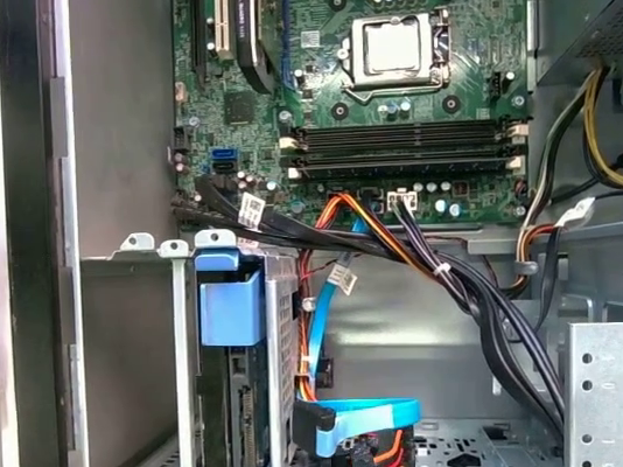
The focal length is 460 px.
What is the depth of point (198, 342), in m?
0.197
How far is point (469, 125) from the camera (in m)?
0.302
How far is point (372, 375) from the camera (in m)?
0.341
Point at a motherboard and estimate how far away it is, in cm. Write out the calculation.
Location: (386, 102)
Endpoints: (176, 112), (529, 112)
Apparent size = 529 - 176 = 353 px
Actual size ~ 24.3 cm
Distance from the camera = focal length * actual size / apparent size = 460 * 24.3 / 353 = 31.7 cm
